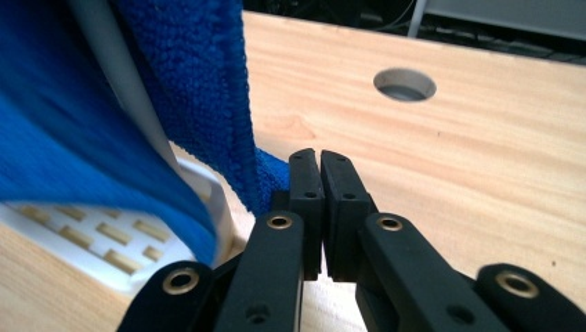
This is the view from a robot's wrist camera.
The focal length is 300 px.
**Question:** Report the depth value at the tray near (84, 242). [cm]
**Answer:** 14.1 centimetres.

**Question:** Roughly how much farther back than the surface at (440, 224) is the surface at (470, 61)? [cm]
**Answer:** 11.0 centimetres.

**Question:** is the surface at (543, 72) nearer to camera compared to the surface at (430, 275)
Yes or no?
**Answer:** No.

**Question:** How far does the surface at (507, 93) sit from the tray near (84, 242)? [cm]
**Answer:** 30.0 centimetres.

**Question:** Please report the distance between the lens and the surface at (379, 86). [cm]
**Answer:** 25.1 centimetres.

